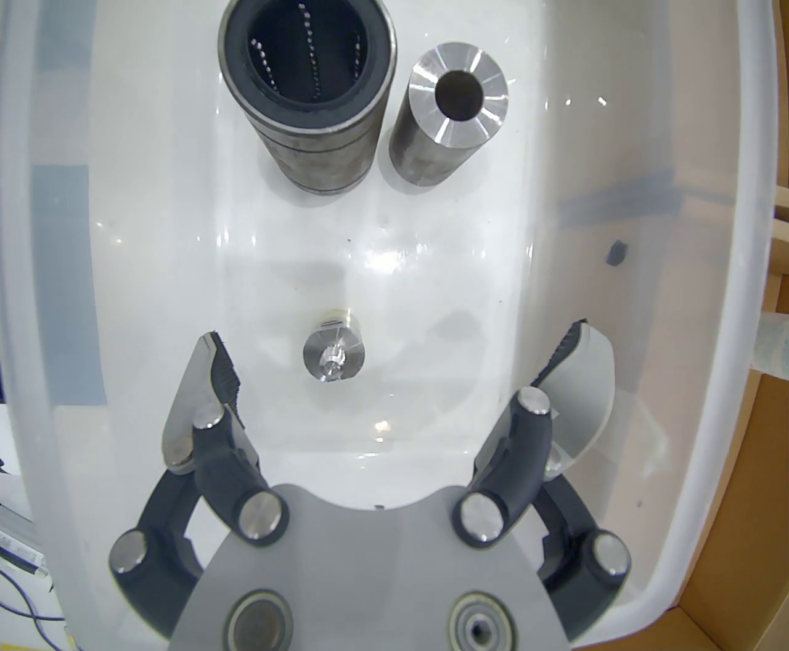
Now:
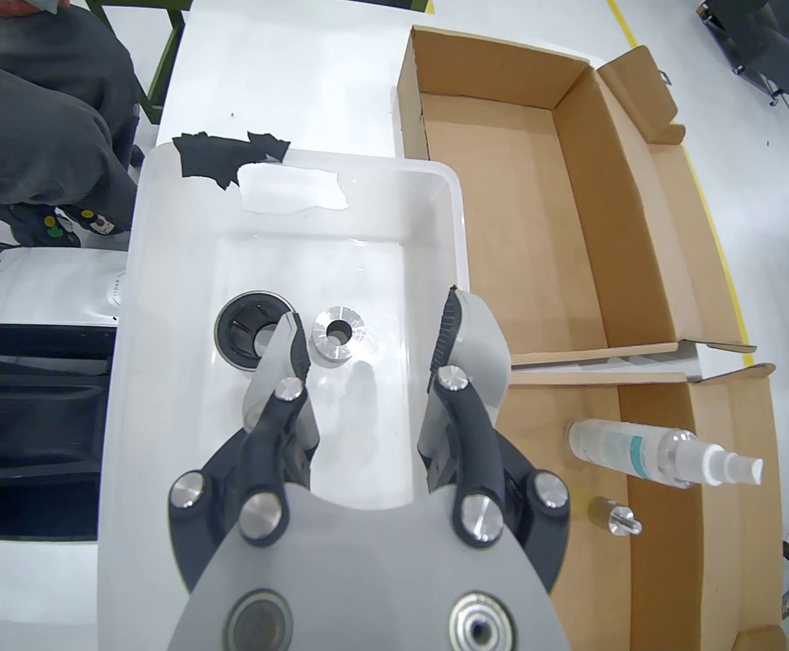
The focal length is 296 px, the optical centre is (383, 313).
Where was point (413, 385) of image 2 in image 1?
[536, 234]
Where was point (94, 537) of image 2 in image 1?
hidden
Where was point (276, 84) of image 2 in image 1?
out of view
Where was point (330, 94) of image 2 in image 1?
out of view
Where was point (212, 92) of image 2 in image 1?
out of view
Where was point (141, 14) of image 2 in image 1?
out of view
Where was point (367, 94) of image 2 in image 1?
out of view
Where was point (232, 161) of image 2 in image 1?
out of view
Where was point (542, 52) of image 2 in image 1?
out of view
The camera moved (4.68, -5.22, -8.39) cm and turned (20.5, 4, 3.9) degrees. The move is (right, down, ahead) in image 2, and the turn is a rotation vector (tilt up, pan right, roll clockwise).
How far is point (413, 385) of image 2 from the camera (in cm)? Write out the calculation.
In image 1: (536, 234)
Lens distortion: small
Without the rotation = (536, 234) rotated by (-20.5, -4, -3.9) degrees = (504, 334)
Shift in x = 504 - 413 = 91 px
Pixels from centre = 504 - 383 = 121 px
Depth = (focal length * move right - pixels from centre * move ahead) / shift = (296 * 4.68 - 121 * (-8.39)) / 91 = (1385.28 - (-1015.19)) / 91 = 2400.47 / 91 = 26.4 cm
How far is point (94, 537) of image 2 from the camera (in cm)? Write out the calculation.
In image 1: hidden, so can't triangulate
Depth by eye ~ 38.0 cm
